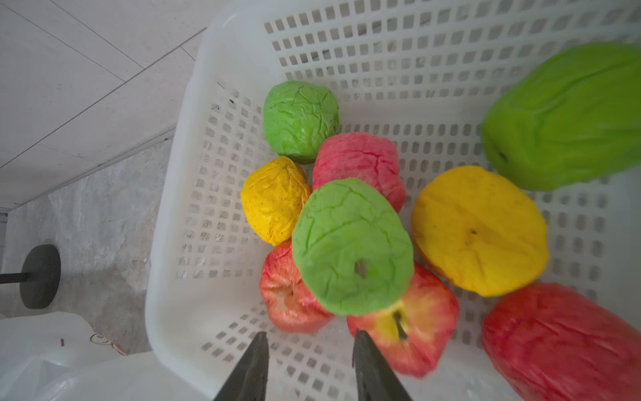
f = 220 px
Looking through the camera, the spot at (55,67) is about 9.6 inches away.
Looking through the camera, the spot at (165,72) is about 10.7 inches away.
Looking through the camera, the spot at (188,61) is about 10.4 inches away.
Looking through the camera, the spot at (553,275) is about 6.6 inches away.
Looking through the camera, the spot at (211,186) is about 8.0 inches away.
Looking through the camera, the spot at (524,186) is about 5.9 inches away.
